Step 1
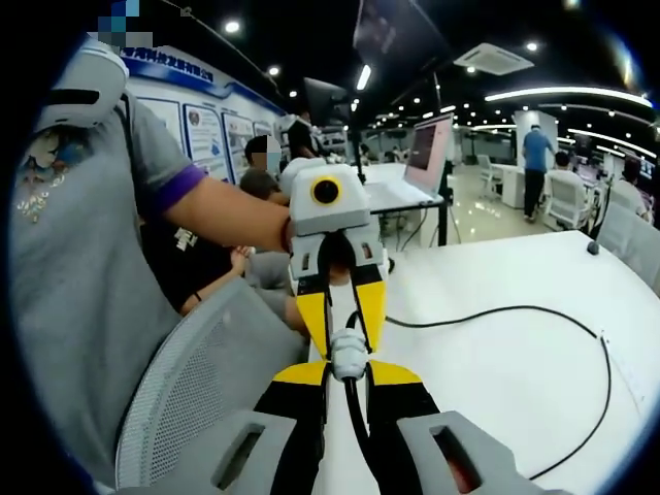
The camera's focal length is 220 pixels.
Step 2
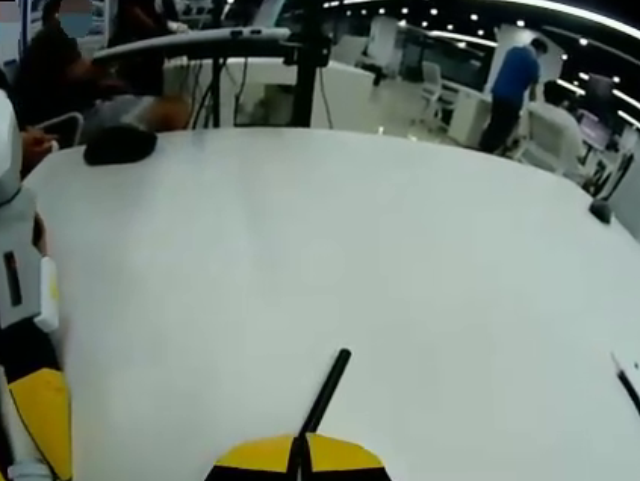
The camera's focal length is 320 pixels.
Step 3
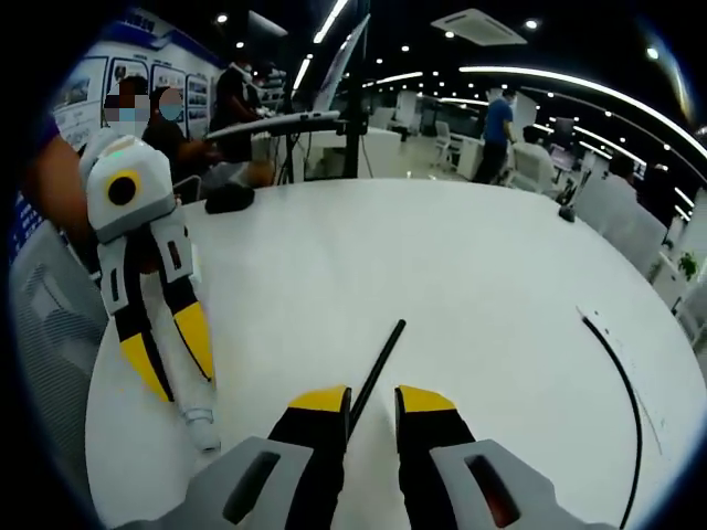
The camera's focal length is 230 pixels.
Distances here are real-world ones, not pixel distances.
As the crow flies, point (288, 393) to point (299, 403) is 61 millimeters.
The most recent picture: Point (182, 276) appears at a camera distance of 130 millimeters.
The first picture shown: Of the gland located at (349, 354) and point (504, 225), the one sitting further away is point (504, 225).
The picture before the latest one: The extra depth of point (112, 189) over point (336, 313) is 83 millimeters.
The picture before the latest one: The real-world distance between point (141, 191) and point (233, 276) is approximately 153 millimeters.
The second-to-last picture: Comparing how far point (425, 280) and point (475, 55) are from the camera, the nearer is point (425, 280).
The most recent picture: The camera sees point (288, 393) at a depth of 135 millimeters.
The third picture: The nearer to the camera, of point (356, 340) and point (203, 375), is point (203, 375).
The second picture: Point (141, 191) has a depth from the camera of 269 millimeters.
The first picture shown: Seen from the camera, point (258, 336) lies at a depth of 294 millimeters.
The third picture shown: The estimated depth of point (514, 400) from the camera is 132 millimeters.
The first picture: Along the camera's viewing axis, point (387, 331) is 369 millimeters out.
